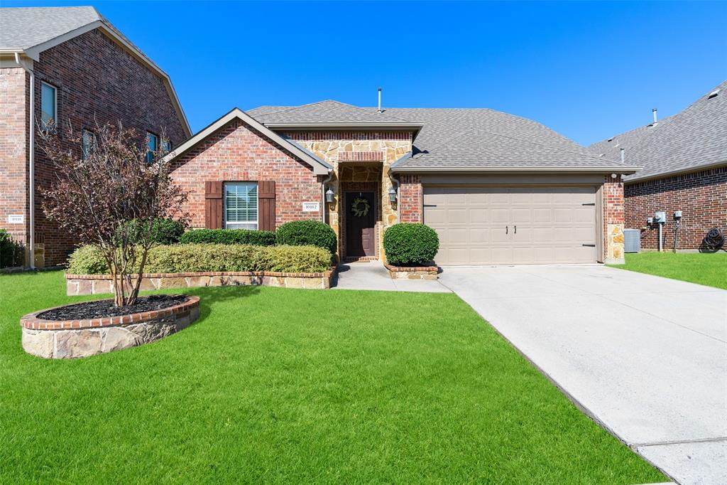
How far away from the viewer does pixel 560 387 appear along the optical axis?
307 centimetres

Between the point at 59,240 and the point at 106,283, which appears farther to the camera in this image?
the point at 59,240

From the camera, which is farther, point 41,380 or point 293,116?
point 293,116

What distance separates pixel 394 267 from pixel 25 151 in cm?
1130

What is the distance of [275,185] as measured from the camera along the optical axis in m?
10.1

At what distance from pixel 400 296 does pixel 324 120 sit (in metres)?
7.07

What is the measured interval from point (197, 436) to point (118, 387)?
1.25 meters

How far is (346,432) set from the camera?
7.86 feet

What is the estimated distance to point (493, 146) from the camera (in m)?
11.9

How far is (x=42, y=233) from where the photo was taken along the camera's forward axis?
10.2 meters

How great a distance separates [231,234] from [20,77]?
793 cm

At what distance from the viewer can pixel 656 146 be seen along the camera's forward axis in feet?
56.1

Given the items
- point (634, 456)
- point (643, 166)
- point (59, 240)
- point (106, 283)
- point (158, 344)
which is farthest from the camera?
point (643, 166)

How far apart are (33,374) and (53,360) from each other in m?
0.33

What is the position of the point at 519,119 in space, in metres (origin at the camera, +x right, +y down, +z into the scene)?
(6.99, -5.53, 15.04)

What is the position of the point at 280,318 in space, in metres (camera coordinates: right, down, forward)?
(-1.23, 1.12, 4.96)

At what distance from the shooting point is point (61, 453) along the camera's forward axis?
2189 millimetres

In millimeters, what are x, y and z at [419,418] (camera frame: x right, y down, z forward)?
(429, 1337, 2549)

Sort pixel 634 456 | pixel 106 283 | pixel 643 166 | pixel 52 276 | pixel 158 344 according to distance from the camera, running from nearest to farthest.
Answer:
pixel 634 456 → pixel 158 344 → pixel 106 283 → pixel 52 276 → pixel 643 166

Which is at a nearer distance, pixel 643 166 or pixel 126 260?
pixel 126 260

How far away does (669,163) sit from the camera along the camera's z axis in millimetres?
14852

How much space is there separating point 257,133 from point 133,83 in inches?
341

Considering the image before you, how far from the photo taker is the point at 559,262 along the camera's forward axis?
35.6ft
